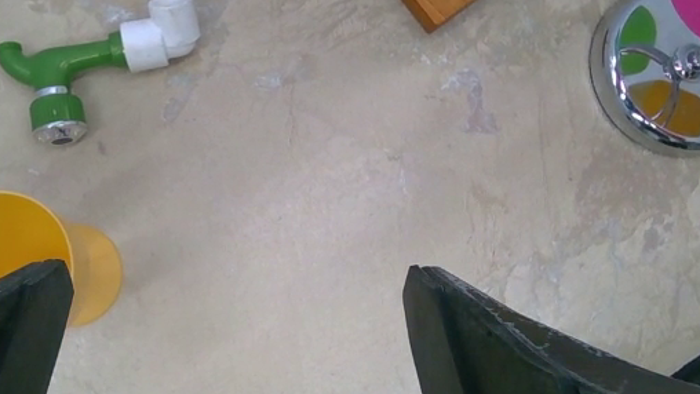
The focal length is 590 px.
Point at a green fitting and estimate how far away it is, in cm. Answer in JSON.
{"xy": [48, 70], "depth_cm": 43.1}
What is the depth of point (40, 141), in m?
0.450
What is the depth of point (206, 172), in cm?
45.7
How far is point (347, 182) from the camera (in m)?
0.464
